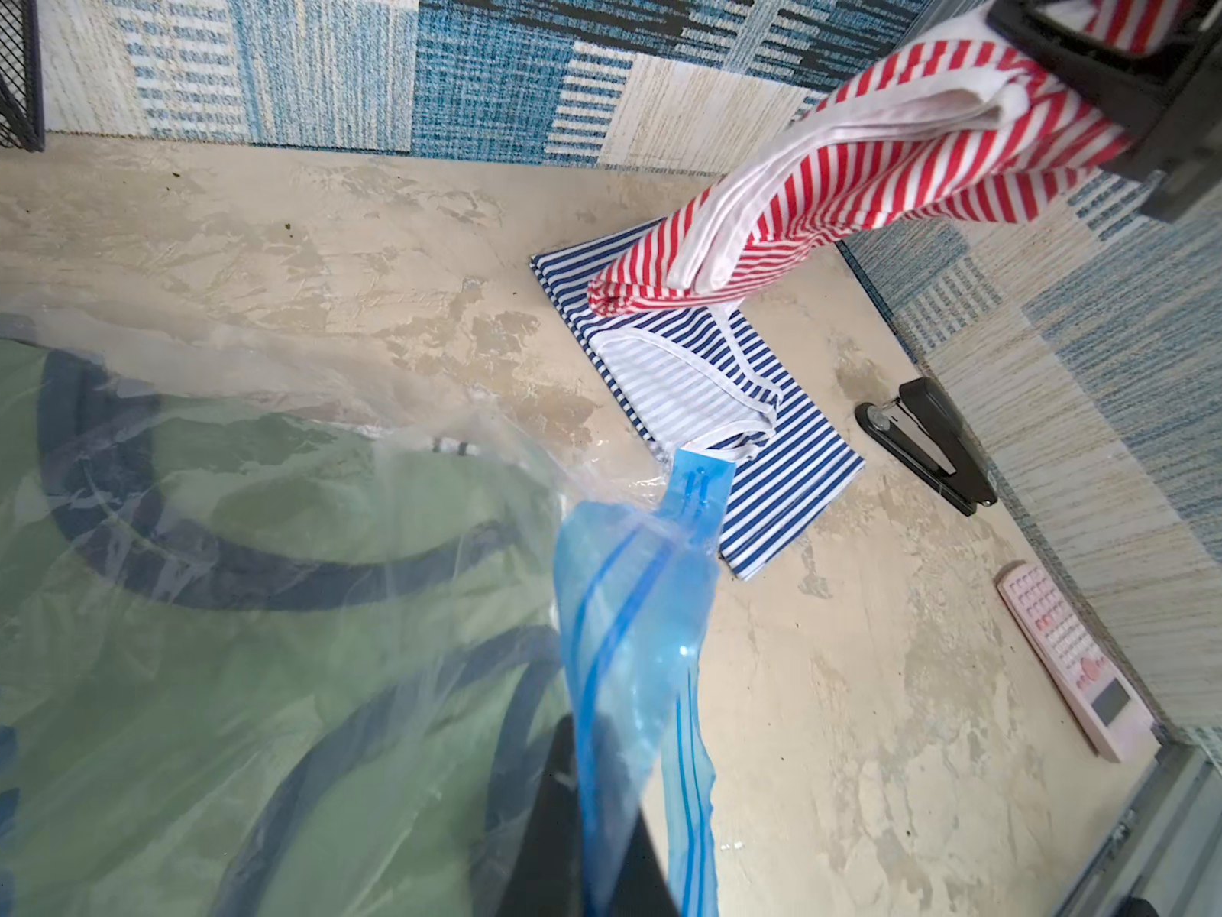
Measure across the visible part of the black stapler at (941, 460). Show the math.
Physical span ≈ 13.0 cm
Edges: (895, 400), (975, 503)
Apparent span = √((975 − 895)² + (503 − 400)²) = 130 px
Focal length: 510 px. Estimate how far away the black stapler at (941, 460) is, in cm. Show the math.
Distance from the camera = focal length × physical span ÷ apparent span = 510 × 13.0 ÷ 130 = 51.0 cm
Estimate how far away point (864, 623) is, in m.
0.415
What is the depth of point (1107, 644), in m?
0.536
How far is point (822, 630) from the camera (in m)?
0.397
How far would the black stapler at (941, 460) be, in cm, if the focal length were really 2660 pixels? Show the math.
Distance from the camera = focal length × physical span ÷ apparent span = 2660 × 13.0 ÷ 130 = 266.0 cm
